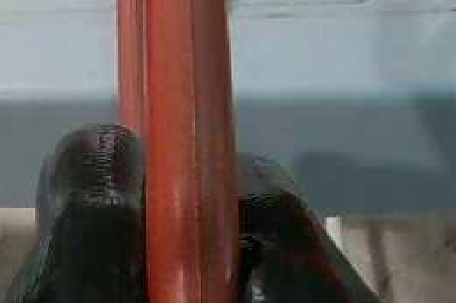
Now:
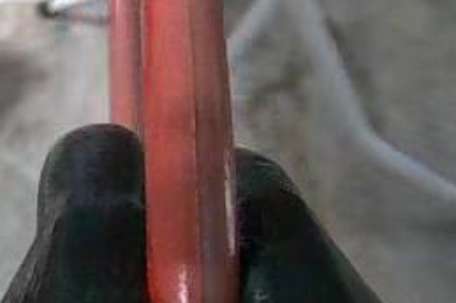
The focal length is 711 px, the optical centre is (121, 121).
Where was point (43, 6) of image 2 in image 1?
hidden
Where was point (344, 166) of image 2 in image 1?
out of view
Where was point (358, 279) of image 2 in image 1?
on the gripper
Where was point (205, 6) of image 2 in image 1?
on the gripper
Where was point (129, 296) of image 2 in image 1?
on the gripper
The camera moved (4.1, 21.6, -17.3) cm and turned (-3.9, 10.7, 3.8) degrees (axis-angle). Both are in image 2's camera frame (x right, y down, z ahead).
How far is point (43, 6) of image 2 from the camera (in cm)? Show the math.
In image 1: hidden, so can't triangulate
Depth ≈ 129.3 cm
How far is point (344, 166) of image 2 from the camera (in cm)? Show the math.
In image 1: out of view, so can't triangulate
Depth ≈ 103.2 cm
